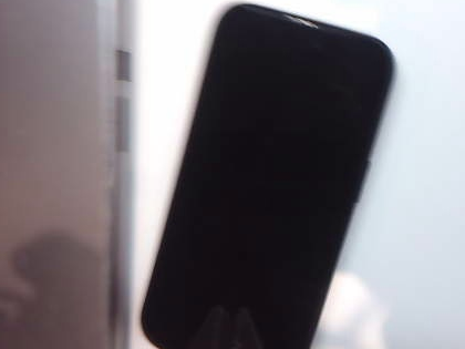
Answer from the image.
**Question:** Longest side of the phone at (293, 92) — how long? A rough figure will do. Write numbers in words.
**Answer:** One hundred thirty-one millimetres

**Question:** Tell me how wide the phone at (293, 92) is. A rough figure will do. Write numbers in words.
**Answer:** Eighty millimetres

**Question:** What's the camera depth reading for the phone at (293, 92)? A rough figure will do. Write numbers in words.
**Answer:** Two hundred thirteen millimetres

